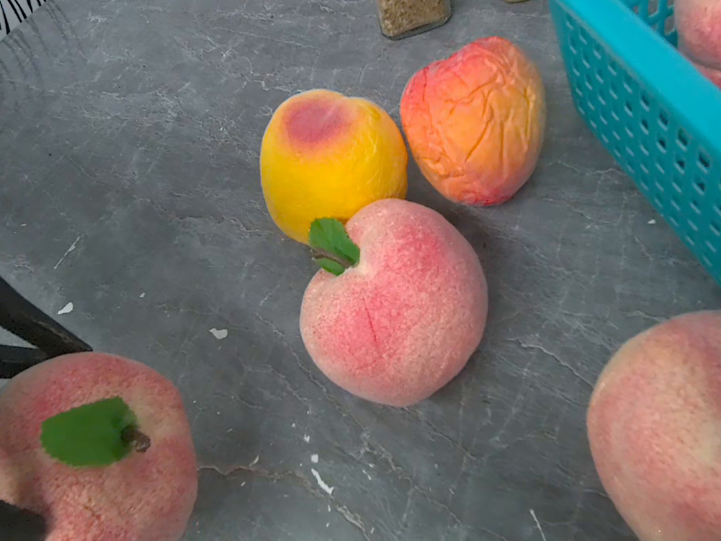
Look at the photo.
(1) How much distance separates the camera from point x=605, y=465?
Solution: About 153 mm.
(2) closer one? point x=34, y=480 / point x=364, y=16
Solution: The closer one is point x=34, y=480.
(3) distance from camera to point x=371, y=457?
Solution: Roughly 218 mm.
(4) How far away does point x=282, y=1 sit from the point where this was shot?
Solution: Close to 410 mm.
(5) I want the one farther from the camera, point x=44, y=452 or point x=405, y=429.
Solution: That would be point x=405, y=429.
